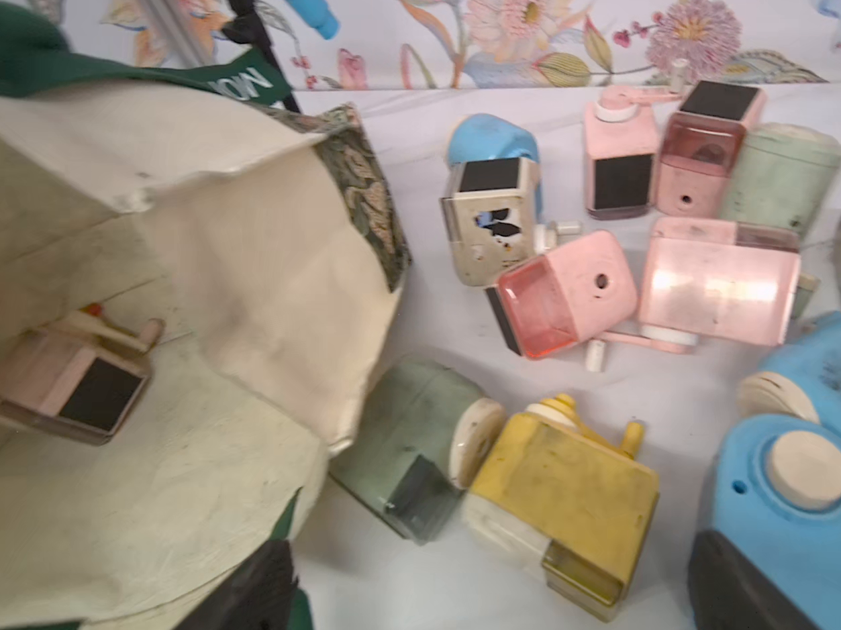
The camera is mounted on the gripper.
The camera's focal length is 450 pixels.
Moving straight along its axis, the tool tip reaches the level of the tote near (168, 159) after 4.7 in.
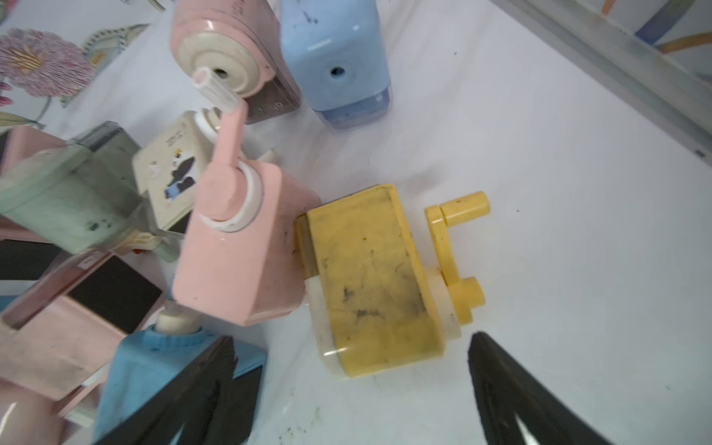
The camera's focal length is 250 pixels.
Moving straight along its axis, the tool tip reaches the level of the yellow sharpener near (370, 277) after 1.1 in.
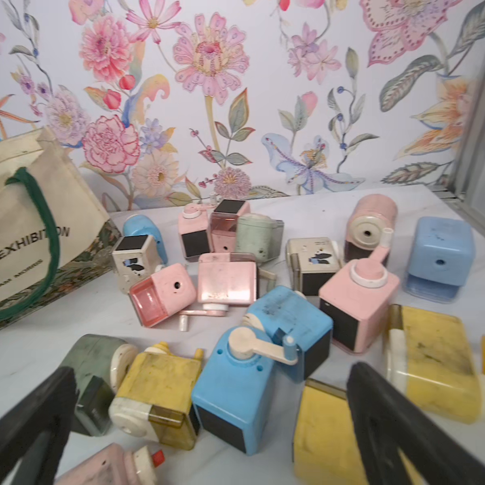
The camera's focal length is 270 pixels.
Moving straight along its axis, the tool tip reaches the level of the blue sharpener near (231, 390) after 3.5 in.
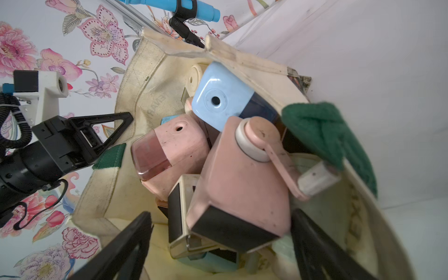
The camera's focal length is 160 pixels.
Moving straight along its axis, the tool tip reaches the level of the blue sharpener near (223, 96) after 3.1 in.
